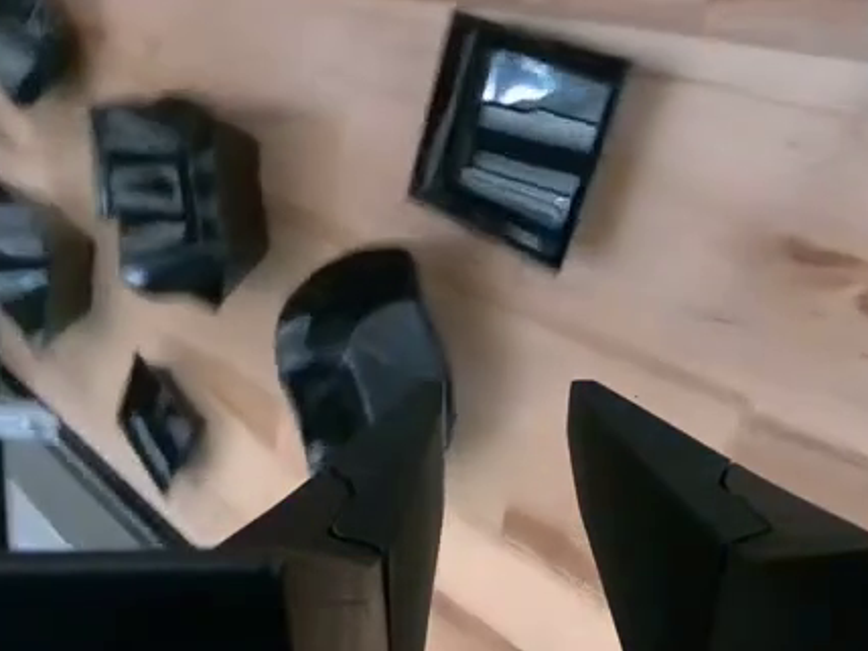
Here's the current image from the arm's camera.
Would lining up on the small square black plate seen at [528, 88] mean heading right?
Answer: yes
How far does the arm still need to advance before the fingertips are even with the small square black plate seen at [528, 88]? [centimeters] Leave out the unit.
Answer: 10.9
